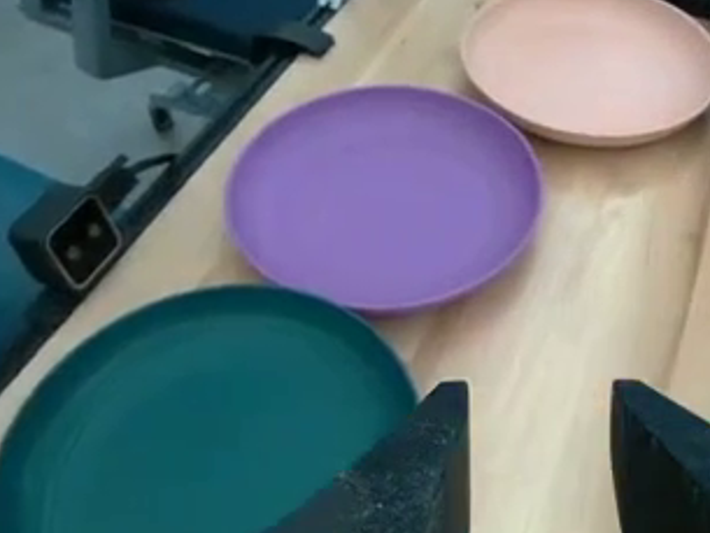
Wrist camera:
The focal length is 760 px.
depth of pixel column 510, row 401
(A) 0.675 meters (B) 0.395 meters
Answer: (B)
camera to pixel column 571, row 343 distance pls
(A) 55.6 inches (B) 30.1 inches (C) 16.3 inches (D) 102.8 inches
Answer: (C)
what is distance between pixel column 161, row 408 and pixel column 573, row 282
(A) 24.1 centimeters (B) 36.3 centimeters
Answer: (A)
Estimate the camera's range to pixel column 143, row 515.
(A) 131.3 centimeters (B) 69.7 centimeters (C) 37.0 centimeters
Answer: (C)
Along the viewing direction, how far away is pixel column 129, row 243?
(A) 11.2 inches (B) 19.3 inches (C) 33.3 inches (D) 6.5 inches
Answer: (B)
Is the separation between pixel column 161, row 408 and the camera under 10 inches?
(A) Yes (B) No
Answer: (B)
